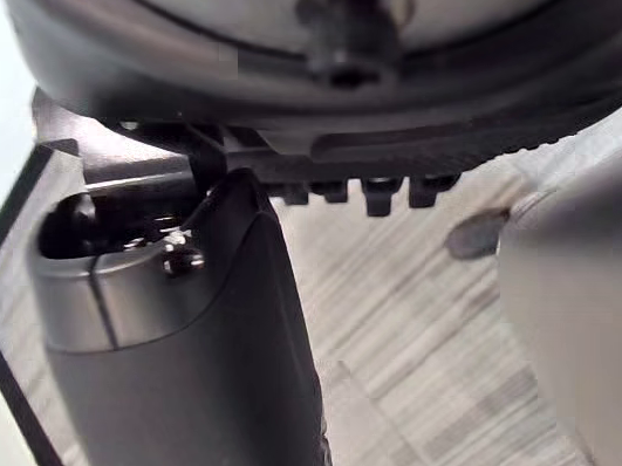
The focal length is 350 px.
> What distance separates the spot at pixel [616, 124] from the camera? Measure in cm. Number only.
47.6
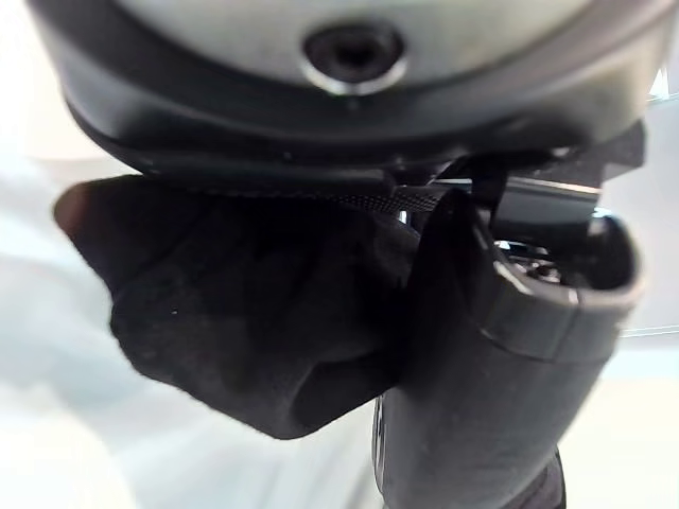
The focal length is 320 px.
> What distance separates the spot at pixel [448, 35] from the camera? Measure in cm. Number only.
4.1
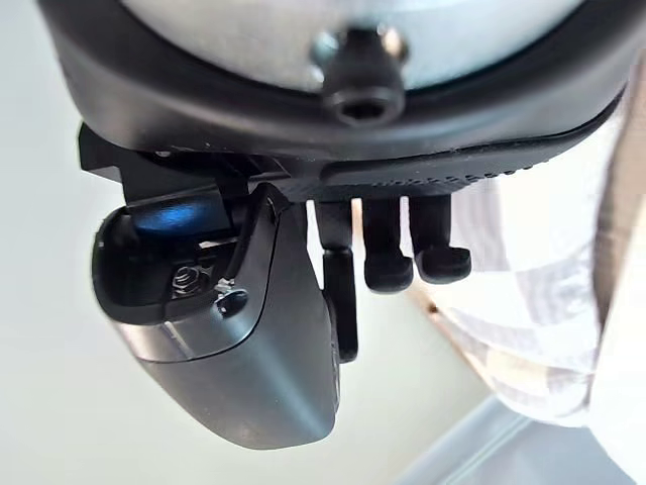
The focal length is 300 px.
> What distance separates the spot at pixel [443, 255] from the camera? Measure in cm. Number only.
13.6
